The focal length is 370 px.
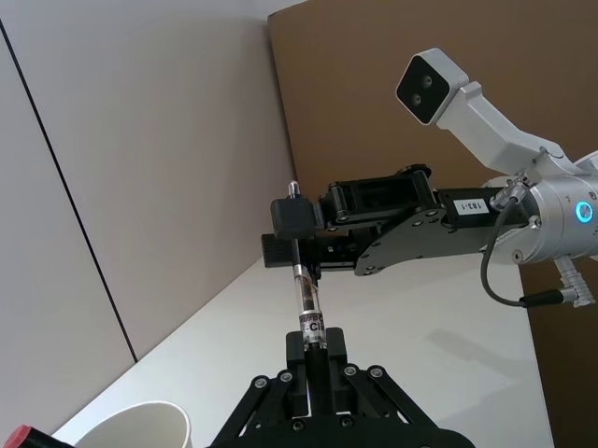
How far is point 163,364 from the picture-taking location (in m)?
0.519

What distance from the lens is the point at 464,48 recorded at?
67.2 cm

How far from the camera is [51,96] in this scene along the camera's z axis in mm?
441

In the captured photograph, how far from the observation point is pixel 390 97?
768 mm

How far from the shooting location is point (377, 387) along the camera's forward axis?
14.2cm

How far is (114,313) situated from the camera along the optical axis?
508 millimetres

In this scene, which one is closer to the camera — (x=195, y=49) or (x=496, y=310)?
(x=496, y=310)

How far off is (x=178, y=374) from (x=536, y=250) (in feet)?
1.478

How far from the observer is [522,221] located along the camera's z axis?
0.685 feet

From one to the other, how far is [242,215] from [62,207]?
0.375 metres

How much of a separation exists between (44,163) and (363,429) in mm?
475

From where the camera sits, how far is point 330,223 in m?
0.171

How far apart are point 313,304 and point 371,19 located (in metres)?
0.729

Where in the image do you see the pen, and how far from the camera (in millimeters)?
(307, 299), 174 millimeters

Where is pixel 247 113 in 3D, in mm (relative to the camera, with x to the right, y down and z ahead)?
(-117, -231, 806)

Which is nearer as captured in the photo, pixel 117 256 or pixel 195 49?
pixel 117 256

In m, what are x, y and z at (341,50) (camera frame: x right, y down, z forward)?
(0.088, -0.360, 0.786)

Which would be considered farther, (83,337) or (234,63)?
(234,63)
